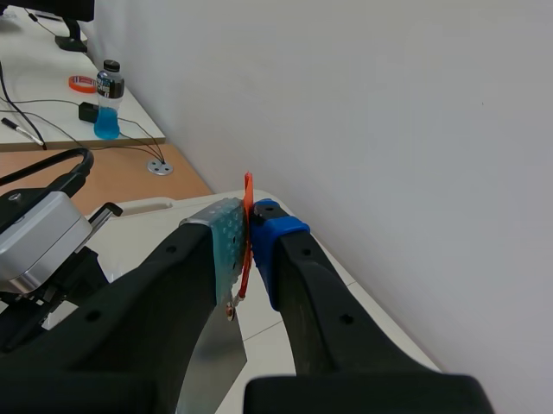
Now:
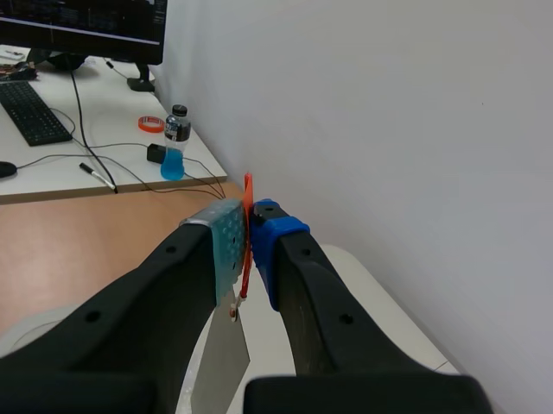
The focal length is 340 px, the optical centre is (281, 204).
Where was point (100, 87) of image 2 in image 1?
[23, 43]
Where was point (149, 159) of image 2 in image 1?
[80, 117]
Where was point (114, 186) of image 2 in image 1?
[42, 143]
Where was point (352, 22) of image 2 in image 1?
out of view
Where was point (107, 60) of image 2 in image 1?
[30, 12]
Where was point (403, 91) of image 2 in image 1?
[321, 46]
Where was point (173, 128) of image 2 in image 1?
[105, 84]
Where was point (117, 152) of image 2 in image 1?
[44, 108]
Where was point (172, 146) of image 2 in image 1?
[105, 104]
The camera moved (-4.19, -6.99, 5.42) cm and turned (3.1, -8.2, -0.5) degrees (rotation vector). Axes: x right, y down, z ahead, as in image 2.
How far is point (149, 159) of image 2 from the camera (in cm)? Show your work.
Same point in image 1: (80, 117)
Lens distortion: small
Corrected for the turn = (80, 117) rotated by (-3.1, 8.2, 0.5) degrees = (143, 140)
Shift in y = 140 - 159 = -19 px
Pixels from centre = 140 - 204 = -64 px
Depth = (focal length * move down - pixels from centre * move ahead) / shift = (340 * (-6.99) - (-64) * 5.42) / (-19) = (-2376.6 - (-346.88)) / (-19) = -2029.72 / (-19) = 106.8 cm
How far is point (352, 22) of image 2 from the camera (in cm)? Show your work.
Same point in image 1: out of view, so can't triangulate
Depth ≈ 65.4 cm
